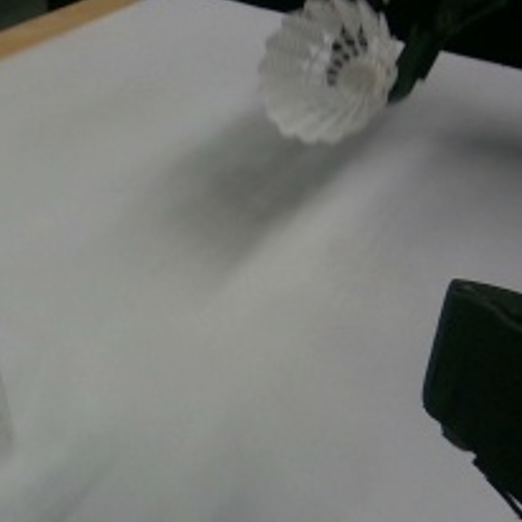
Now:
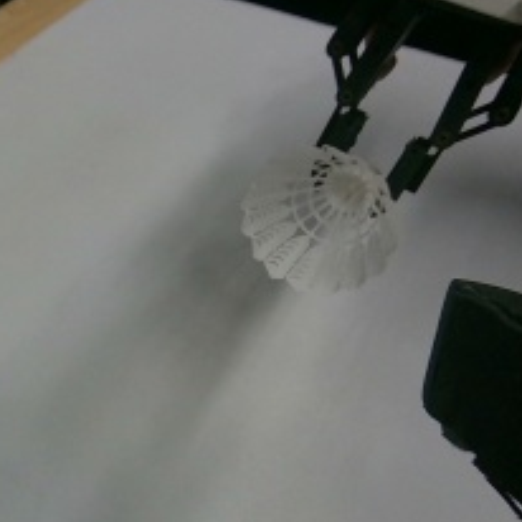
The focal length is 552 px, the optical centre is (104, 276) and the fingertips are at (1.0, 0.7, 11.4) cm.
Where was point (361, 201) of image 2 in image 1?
[371, 87]
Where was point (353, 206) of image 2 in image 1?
[365, 94]
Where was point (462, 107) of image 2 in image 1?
out of view
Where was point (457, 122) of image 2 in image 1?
out of view
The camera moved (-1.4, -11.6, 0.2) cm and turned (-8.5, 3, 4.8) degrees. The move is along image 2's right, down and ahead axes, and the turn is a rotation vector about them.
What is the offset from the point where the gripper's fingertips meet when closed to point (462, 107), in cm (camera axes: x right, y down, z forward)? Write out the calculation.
In image 1: out of view, so can't triangulate
Depth by eye ≈ 23.7 cm
Right of the camera ≈ 15.6 cm
Down from the camera ≈ -7.3 cm
From the fingertips = (right, down, depth) − fingertips = (15.6, -7.3, 23.7) − (1.0, 0.7, 11.4) = (14.6, -8.0, 12.3) cm
Would the fingertips close on that exact spot? no
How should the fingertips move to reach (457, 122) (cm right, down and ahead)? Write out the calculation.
In image 1: out of view, so can't triangulate
Depth by eye ≈ 24.1 cm
Right of the camera ≈ 15.6 cm
Down from the camera ≈ -6.8 cm
From the fingertips = (right, down, depth) − fingertips = (15.6, -6.8, 24.1) − (1.0, 0.7, 11.4) = (14.6, -7.5, 12.7) cm
Would the fingertips close on that exact spot? no
